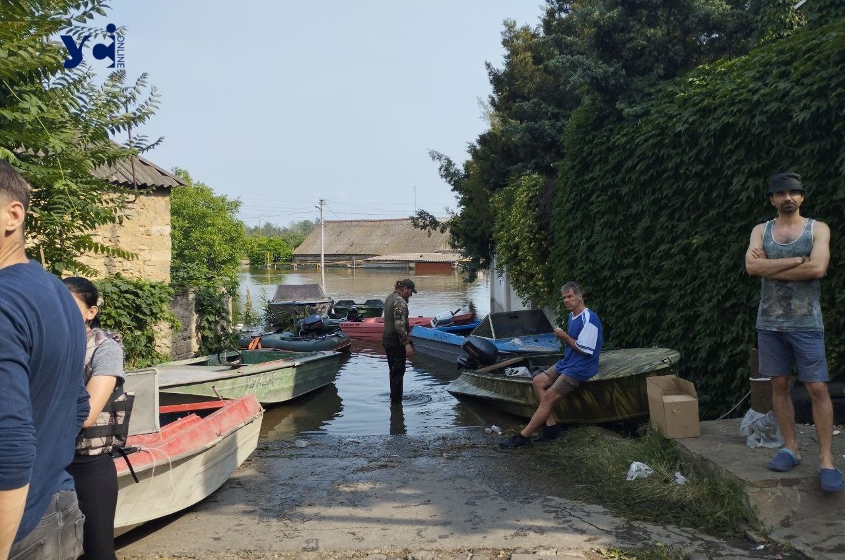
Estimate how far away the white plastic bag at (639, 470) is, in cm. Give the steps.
Opposite edges: (626, 476), (653, 471)
Real size: about 22.7 cm
Size in the image = sqrt((653 - 626)^2 + (476 - 471)^2) = 27 px
Focal length: about 720 px
Distance = focal length * real size / size in the image = 720 * 22.7 / 27 = 605.3 cm
